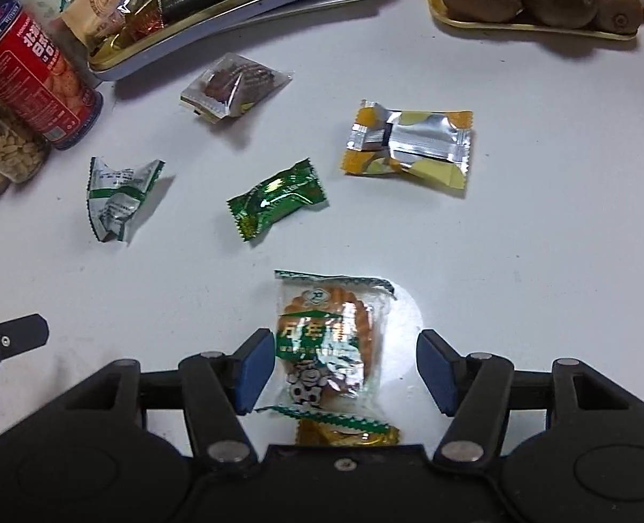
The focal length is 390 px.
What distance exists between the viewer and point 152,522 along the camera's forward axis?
0.041m

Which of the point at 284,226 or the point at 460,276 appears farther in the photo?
the point at 284,226

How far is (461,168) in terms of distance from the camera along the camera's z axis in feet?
0.716

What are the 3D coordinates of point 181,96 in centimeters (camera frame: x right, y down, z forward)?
(-11.2, -12.6, 27.9)

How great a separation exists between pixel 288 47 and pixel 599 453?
1.125 feet

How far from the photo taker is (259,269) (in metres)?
0.242

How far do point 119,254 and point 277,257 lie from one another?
5.20 inches

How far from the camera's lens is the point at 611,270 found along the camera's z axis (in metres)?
0.187

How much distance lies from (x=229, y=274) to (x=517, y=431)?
0.187 metres

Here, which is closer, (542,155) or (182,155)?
(542,155)

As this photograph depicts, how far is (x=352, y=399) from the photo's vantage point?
0.618 ft

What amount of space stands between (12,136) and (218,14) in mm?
243

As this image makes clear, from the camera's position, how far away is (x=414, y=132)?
0.744 feet

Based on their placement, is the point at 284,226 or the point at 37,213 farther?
the point at 37,213

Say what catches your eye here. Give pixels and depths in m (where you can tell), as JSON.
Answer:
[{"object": "gold candy", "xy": [348, 435], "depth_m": 0.182}, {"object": "white table", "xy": [578, 237], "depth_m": 0.198}, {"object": "clear-wrapped biscuit packet", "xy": [330, 336]}, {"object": "fruit tray", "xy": [526, 24], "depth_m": 0.243}]

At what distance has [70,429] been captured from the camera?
57 mm

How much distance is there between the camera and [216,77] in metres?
0.259

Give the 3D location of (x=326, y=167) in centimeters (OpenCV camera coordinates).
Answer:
(0.3, -6.1, 25.4)
